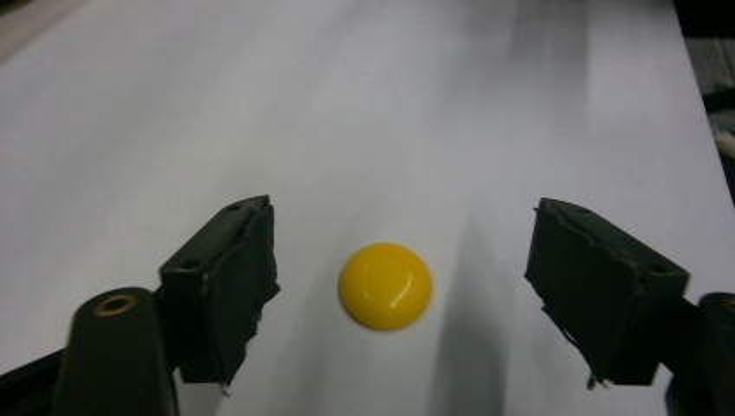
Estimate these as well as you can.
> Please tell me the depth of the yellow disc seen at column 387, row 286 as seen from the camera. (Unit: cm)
The camera is 11.7 cm from the yellow disc seen at column 387, row 286.
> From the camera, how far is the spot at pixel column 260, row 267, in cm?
Maybe 8.5 cm.
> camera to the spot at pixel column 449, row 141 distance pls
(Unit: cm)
It's roughly 16.0 cm from the lens.
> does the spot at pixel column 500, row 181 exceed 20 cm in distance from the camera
no
